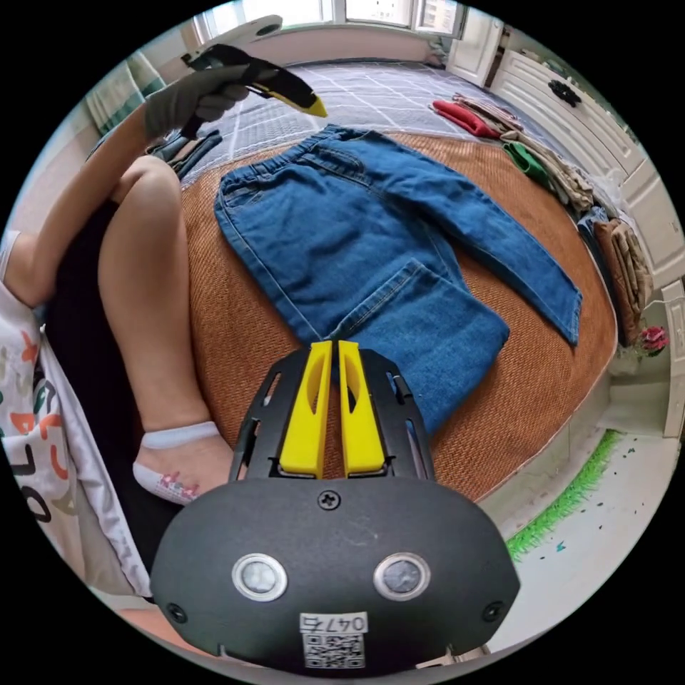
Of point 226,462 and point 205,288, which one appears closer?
point 226,462

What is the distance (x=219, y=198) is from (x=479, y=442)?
491mm

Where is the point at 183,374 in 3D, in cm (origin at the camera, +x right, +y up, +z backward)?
(-18.8, -3.3, -18.8)

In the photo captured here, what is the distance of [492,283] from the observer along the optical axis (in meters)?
0.230

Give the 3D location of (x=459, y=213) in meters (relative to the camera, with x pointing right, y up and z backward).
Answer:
(0.168, 0.193, -0.225)

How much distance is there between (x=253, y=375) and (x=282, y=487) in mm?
179

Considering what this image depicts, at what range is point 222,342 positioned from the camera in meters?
0.211

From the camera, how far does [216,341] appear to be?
211mm

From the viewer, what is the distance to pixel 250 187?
23.5cm

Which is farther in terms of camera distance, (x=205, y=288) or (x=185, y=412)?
(x=205, y=288)

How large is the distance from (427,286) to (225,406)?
27.0 centimetres

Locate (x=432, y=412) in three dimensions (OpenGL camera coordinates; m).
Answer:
(0.087, -0.066, -0.180)

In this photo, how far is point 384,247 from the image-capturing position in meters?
0.227

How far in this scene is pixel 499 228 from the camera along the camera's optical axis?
9.24 inches

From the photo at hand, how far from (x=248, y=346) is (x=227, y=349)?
29 mm

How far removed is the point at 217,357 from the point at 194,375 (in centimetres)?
4.5

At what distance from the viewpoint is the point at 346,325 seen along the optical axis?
0.207 metres

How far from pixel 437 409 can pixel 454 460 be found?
0.262 ft

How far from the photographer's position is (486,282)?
231 millimetres

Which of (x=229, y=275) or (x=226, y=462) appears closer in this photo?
(x=226, y=462)

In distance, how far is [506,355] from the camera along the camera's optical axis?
21.4 centimetres
